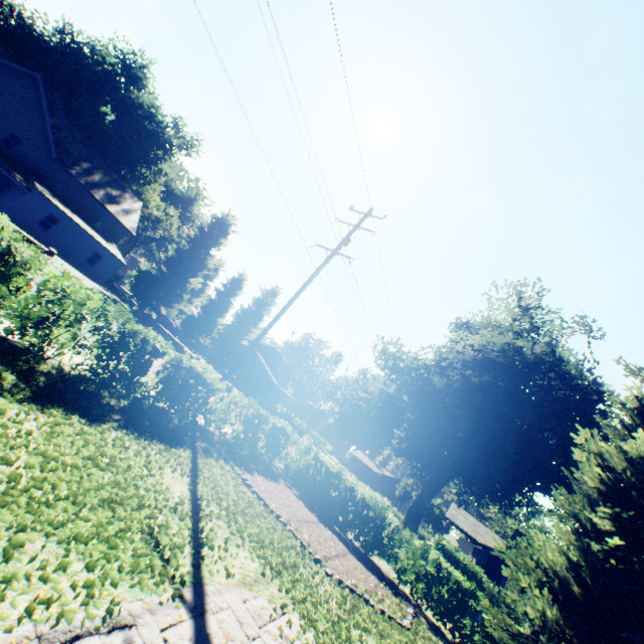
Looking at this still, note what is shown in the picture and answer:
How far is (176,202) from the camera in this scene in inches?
2859

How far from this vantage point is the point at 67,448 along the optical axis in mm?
4727

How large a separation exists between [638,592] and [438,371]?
18900 mm

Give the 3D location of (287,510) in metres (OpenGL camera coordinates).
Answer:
(-1.11, -6.06, -10.34)

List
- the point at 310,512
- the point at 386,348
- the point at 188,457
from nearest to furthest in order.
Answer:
1. the point at 188,457
2. the point at 310,512
3. the point at 386,348

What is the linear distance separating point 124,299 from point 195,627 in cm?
4198

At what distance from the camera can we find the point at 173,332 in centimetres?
4928

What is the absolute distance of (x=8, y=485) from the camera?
132 inches

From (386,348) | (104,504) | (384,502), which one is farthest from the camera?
(384,502)

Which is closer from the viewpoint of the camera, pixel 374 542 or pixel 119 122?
pixel 374 542

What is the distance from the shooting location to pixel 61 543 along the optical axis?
3.20 metres

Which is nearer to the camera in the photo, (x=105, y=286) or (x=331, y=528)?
(x=331, y=528)

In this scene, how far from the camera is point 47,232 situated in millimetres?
30156

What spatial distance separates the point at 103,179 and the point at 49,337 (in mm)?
41044

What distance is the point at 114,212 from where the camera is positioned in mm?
37781

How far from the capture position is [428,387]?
27.3 m

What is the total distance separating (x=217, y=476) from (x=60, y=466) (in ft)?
15.3

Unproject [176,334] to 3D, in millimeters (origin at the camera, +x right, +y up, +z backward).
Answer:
(-22522, -1948, -49875)

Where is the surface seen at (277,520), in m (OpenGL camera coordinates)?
(-1.19, -5.27, -8.53)

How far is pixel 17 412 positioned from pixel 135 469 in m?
1.92

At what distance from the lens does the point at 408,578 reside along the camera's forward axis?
1246 centimetres

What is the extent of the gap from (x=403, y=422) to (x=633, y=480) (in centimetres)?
2309

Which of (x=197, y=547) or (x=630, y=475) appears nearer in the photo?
(x=197, y=547)
